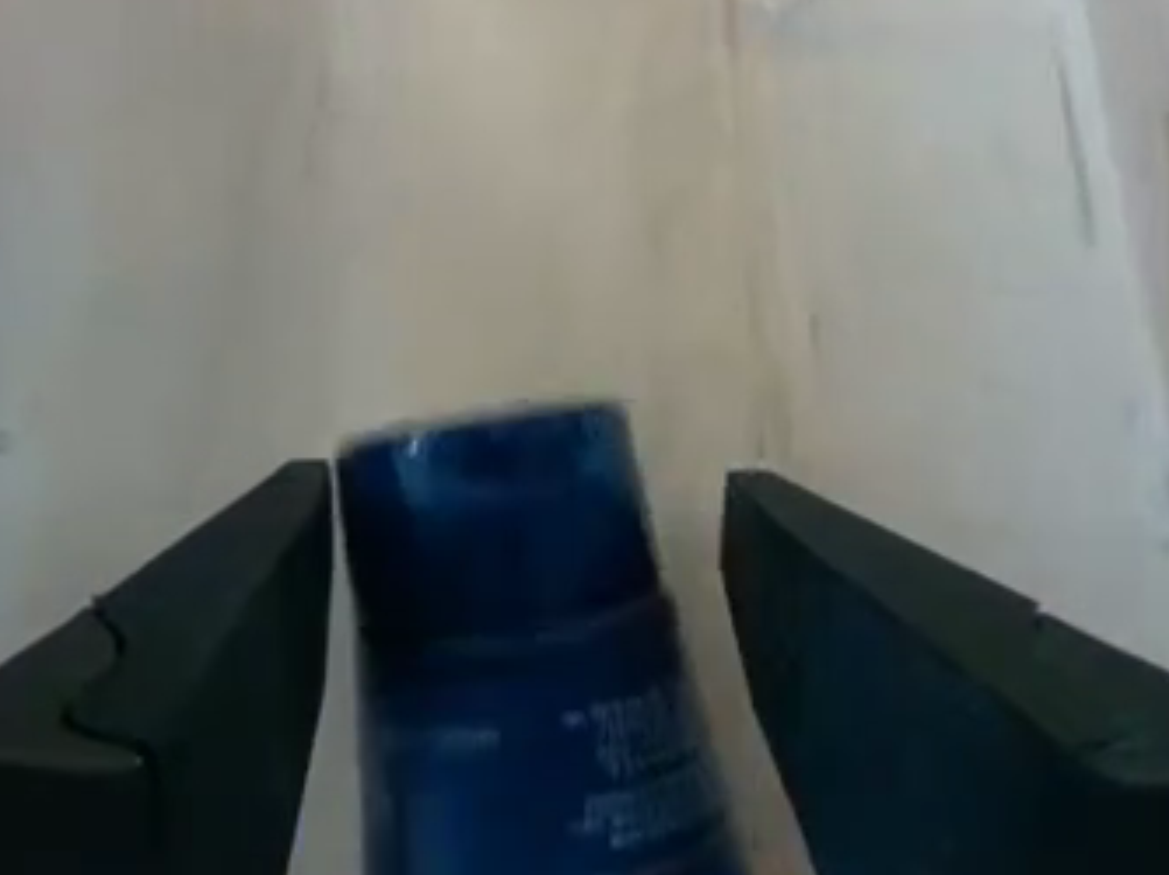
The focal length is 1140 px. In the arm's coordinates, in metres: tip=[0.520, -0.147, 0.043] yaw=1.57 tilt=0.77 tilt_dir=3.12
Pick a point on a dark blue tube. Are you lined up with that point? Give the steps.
Dark blue tube: at (502, 638)
Going straight down, the gripper lands at: (531, 513)
Gap right in the picture ≈ -0.004 m
Gap up in the picture ≈ -0.013 m
Picture right, in the arm's axes = (cos(yaw), sin(yaw)) = (cos(1.57), sin(1.57)) = (0.001, 1.000)
Picture up, in the arm's axes = (-sin(yaw), cos(yaw)) = (-1.000, 0.001)
Move = gap right × picture right + gap up × picture up = -0.004 × (0.001, 1.000) + (-0.013) × (-1.000, 0.001) = (0.013, -0.004) m
Target = tip + move = (0.520, -0.147) + (0.013, -0.004) = (0.533, -0.151) m
Length of the move = √(0.013² + (-0.004)²) = 0.014 m
Lined up (within 0.02 m)? 0.014 < 0.02, so yes
